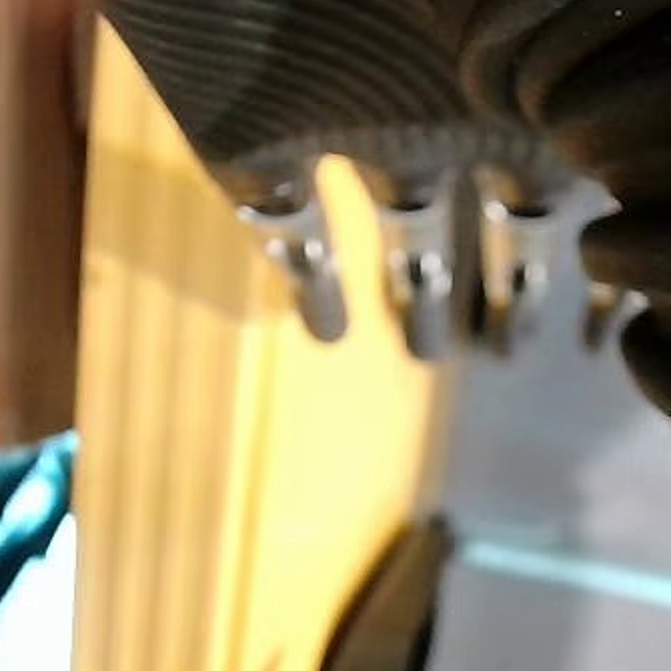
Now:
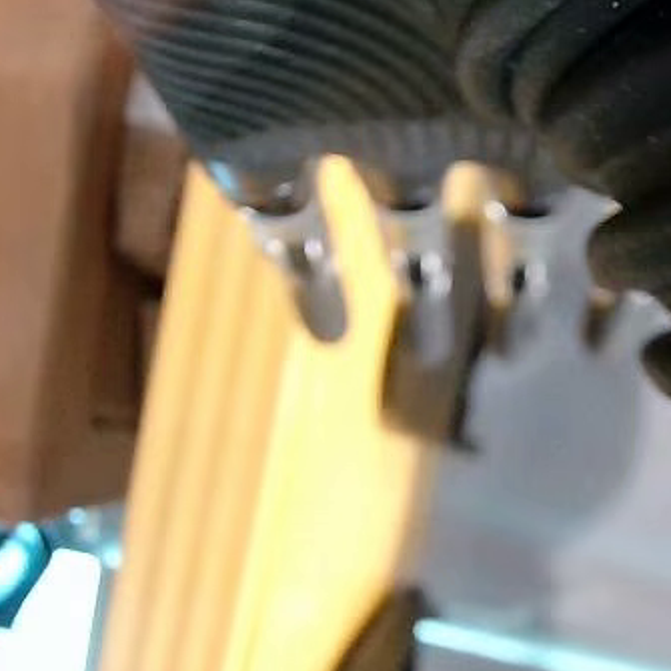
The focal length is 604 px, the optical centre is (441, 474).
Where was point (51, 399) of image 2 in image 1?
[26, 310]
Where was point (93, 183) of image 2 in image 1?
[43, 47]
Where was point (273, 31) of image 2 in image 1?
on the gripper
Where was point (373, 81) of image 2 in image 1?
on the gripper
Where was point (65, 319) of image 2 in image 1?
[30, 216]
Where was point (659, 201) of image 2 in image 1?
on the gripper
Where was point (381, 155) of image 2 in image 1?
on the gripper
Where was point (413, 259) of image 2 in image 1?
on the gripper
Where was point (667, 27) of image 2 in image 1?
on the gripper
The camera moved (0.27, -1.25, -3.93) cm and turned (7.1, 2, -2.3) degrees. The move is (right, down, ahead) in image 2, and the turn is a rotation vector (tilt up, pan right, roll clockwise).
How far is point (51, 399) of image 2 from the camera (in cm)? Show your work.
Match in image 1: (26, 310)
Lens distortion: small
Without the rotation = (26, 310) rotated by (-7.1, -2, 2.3) degrees = (12, 368)
Disparity in x = 12 - 51 = -39 px
Pixels from centre = 12 - 441 = -429 px
Depth = (focal length * move right - pixels from centre * move ahead) / disparity = (604 * 0.27 - (-429) * (-3.93)) / (-39) = (163.08 - 1685.97) / (-39) = -1522.89 / (-39) = 39.0 cm
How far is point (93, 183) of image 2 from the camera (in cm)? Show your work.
Match in image 1: (43, 47)
Lens distortion: small
Without the rotation = (43, 47) rotated by (-7.1, -2, 2.3) degrees = (59, 128)
Disparity in y = 128 - 183 = -55 px
Pixels from centre = 128 - 474 = -346 px
Depth = (focal length * move down - pixels from centre * move ahead) / disparity = (604 * (-1.25) - (-346) * (-3.93)) / (-55) = (-755 - 1359.78) / (-55) = -2114.78 / (-55) = 38.5 cm
